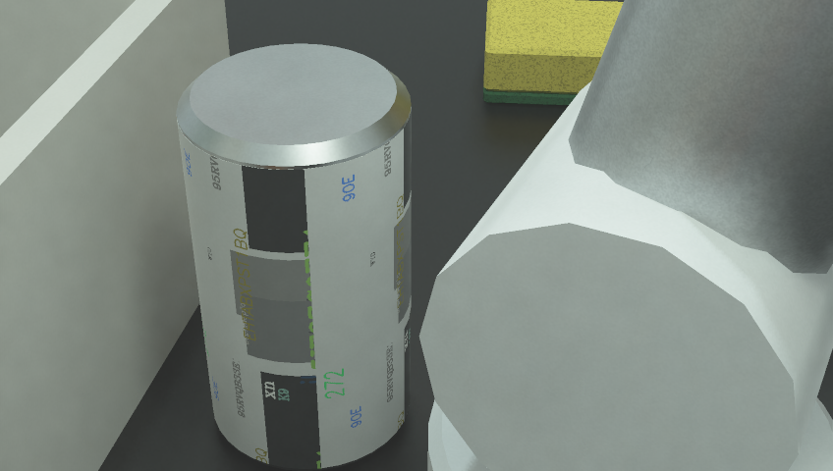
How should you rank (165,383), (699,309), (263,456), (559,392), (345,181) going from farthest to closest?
(165,383), (263,456), (345,181), (559,392), (699,309)

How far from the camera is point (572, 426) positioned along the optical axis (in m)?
0.302

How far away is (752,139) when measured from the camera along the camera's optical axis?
25.7cm

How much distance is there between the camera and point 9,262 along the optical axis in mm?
322

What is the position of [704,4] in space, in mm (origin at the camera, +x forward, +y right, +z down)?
(249, 58, -46)

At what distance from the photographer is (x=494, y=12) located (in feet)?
1.973

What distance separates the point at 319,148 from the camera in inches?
12.81

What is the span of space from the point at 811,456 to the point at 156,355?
0.218m

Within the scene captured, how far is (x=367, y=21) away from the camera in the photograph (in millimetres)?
658

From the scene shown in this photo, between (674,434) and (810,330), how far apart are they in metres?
0.039

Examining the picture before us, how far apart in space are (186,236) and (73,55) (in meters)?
0.084

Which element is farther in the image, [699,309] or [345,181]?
[345,181]

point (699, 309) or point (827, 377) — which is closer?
point (699, 309)

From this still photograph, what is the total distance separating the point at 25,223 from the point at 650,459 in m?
0.172

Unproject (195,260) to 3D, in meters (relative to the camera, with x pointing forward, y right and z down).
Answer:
(0.368, -0.065, 0.007)

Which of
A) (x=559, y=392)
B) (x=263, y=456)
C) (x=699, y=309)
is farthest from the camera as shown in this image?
(x=263, y=456)

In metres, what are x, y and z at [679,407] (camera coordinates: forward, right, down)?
(0.284, 0.060, 0.039)

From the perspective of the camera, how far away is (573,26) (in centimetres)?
59.0

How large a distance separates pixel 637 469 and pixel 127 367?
0.183m

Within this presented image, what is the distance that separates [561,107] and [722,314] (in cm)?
33.0

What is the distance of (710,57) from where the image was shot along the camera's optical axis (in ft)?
0.828

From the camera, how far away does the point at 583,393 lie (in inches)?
11.59
